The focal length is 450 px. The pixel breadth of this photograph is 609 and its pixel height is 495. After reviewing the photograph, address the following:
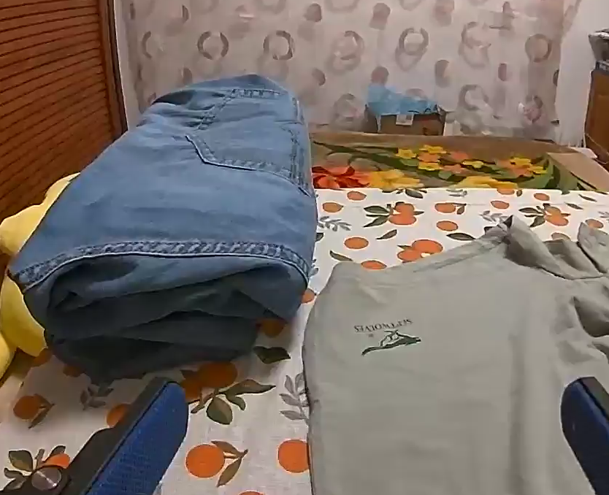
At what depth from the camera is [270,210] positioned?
271 millimetres

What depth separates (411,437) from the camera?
0.21 metres

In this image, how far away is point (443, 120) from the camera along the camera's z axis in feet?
6.29

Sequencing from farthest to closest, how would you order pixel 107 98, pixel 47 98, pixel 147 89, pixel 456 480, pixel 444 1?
pixel 147 89 > pixel 444 1 > pixel 107 98 > pixel 47 98 > pixel 456 480

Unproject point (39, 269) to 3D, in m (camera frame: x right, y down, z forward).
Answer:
(-0.145, 0.011, 0.214)

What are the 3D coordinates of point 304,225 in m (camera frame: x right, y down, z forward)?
(0.000, -0.014, 0.287)

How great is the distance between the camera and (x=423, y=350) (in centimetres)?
27.0

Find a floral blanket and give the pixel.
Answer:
(443, 166)

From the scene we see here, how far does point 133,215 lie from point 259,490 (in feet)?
0.54

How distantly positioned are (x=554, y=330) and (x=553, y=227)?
6.35 inches

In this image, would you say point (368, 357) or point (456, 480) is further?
point (368, 357)

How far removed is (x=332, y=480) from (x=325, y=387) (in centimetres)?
6.1

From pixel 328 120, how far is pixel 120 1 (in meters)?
1.24

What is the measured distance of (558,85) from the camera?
6.183 feet

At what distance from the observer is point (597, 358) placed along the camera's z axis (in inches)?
9.22

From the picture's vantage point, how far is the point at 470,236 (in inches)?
15.22

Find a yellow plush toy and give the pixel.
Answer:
[12,323]

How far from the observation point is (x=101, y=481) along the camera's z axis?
6.8 centimetres

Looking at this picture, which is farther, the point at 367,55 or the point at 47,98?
the point at 367,55
